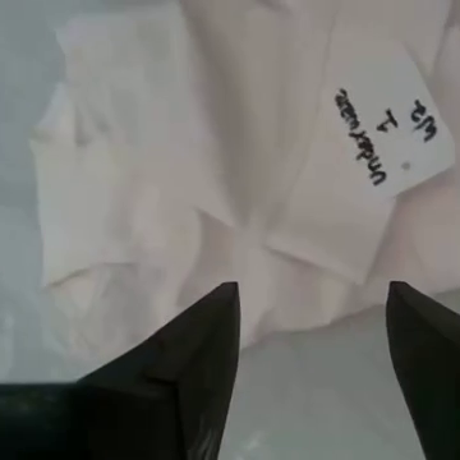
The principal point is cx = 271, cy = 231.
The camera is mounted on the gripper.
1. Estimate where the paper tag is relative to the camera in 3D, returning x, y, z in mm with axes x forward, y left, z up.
[157, -40, 50]
